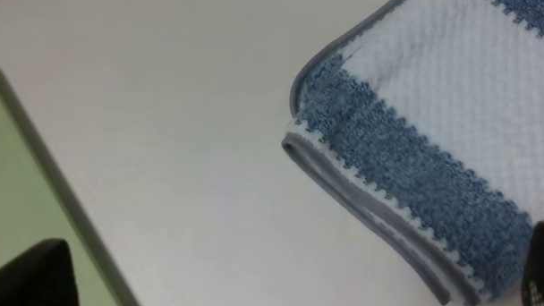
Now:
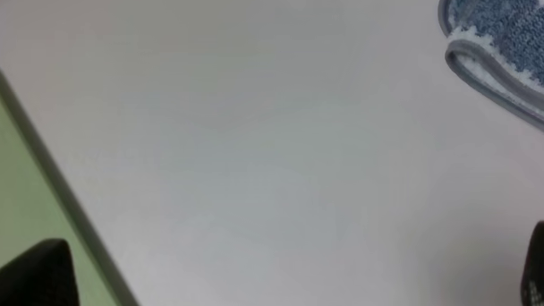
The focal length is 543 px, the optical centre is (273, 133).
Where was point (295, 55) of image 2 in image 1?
[294, 55]
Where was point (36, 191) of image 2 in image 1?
[36, 191]
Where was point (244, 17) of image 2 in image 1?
[244, 17]
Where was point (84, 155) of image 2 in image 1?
[84, 154]
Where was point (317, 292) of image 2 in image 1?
[316, 291]
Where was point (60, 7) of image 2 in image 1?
[60, 7]
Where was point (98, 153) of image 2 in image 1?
[99, 153]
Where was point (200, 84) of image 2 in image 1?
[200, 84]
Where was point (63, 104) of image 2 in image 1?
[64, 104]
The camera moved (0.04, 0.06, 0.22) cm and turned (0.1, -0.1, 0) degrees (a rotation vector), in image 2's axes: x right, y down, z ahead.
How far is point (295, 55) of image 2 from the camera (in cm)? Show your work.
In image 1: (294, 55)
Lens distortion: small
Without the rotation = (294, 55) rotated by (-0.1, 0.1, 0) degrees = (295, 56)
Disparity in y = 56 - 55 = 1 px, too small to triangulate
Estimated depth ~ 38.3 cm
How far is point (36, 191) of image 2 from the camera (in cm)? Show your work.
In image 1: (36, 191)
Lens distortion: small
Without the rotation = (36, 191) rotated by (-0.1, 0.1, 0) degrees = (37, 192)
Disparity in x = 37 - 36 = 1 px, too small to triangulate
Estimated depth ~ 39.0 cm
